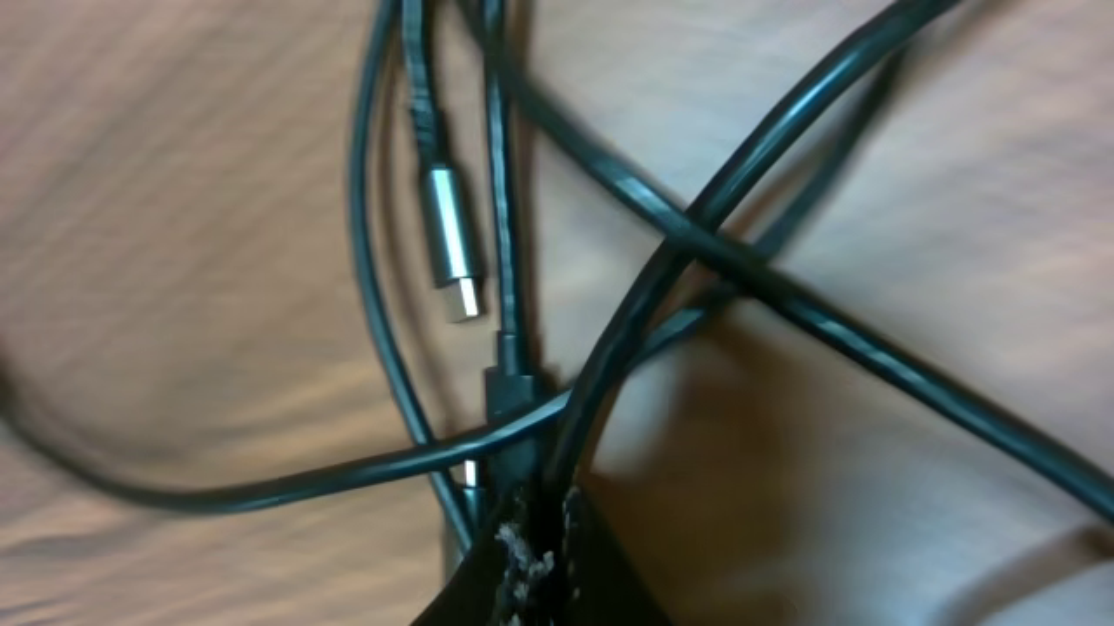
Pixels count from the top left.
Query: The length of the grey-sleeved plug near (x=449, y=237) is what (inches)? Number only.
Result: 1
